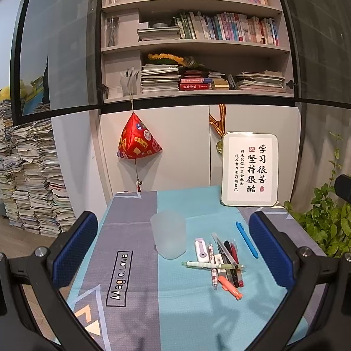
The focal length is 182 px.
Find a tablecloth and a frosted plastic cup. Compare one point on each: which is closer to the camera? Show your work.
Tablecloth: pixel (127, 299), depth ≈ 26.3 cm
Frosted plastic cup: pixel (168, 234), depth ≈ 34.7 cm
Depths: 26.3 < 34.7
Answer: tablecloth
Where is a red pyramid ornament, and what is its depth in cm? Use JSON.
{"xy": [138, 141], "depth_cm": 70.7}
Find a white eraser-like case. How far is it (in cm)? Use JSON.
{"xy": [201, 249], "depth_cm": 37.8}
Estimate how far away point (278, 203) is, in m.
0.535
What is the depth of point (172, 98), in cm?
80.3
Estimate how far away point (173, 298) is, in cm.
26.8
